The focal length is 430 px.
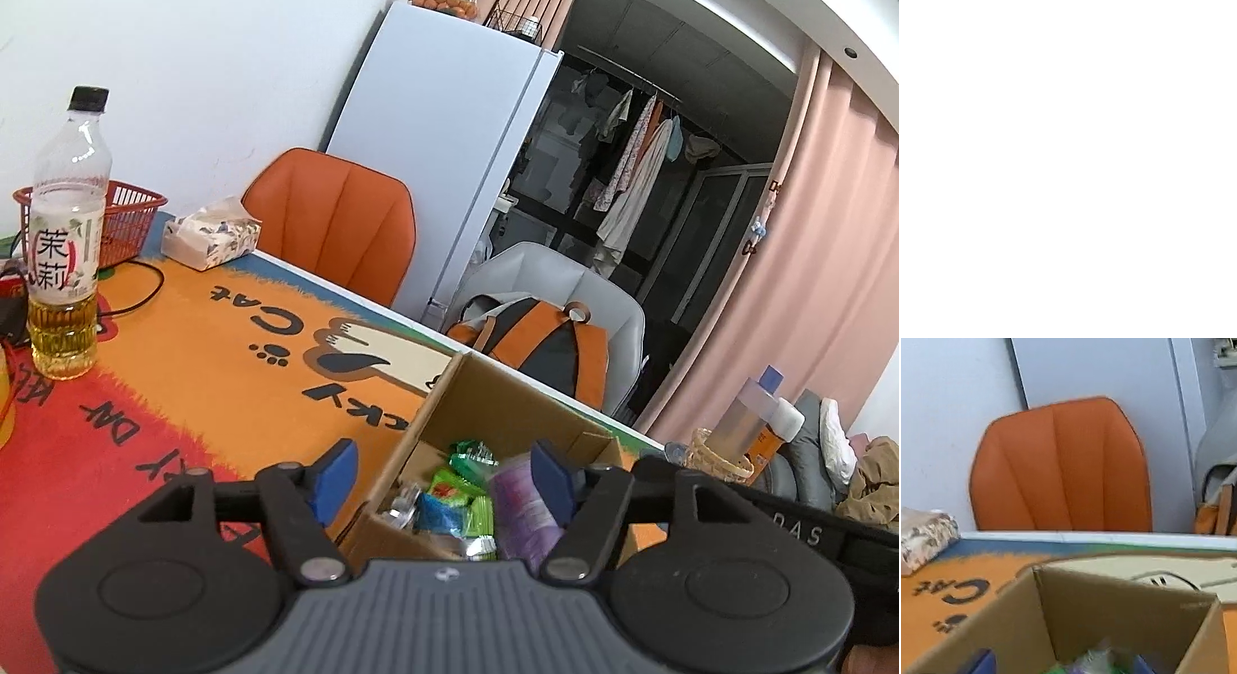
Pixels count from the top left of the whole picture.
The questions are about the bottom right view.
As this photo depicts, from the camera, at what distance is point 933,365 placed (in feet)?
3.445

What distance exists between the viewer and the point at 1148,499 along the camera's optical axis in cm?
108.7

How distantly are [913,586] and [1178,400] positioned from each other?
2.678ft

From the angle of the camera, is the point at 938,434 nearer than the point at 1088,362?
Yes

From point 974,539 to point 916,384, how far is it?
0.502 m

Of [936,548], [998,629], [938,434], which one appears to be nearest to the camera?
[998,629]

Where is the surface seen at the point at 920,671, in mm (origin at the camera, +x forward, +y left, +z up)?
(249, 95, -103)

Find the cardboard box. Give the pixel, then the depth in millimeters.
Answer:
(1126, 613), 305 millimeters

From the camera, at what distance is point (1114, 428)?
111.2 centimetres

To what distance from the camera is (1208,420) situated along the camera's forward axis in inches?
44.11

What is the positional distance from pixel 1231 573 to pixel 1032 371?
969 mm

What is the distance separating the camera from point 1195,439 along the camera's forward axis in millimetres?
1115

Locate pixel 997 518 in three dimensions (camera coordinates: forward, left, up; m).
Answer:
(1.153, 0.191, -0.031)

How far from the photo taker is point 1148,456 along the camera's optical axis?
1.186 m

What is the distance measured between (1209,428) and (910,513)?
2.085 feet

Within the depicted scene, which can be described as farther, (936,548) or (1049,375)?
(1049,375)

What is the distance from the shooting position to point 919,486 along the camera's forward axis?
102.1 centimetres

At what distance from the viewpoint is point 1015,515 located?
1166 mm
